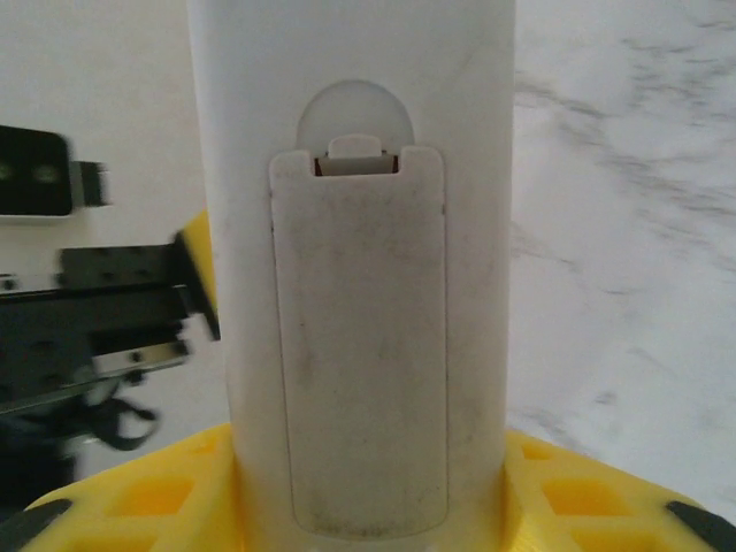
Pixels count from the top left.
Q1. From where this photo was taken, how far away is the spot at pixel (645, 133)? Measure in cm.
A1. 30.0 cm

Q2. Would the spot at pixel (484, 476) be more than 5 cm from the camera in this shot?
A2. Yep

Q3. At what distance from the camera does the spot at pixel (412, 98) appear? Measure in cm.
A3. 6.1 cm

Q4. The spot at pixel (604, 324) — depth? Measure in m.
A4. 0.308 m

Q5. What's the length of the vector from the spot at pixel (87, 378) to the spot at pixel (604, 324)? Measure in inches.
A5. 12.0 in

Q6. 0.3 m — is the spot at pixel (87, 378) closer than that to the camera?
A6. Yep

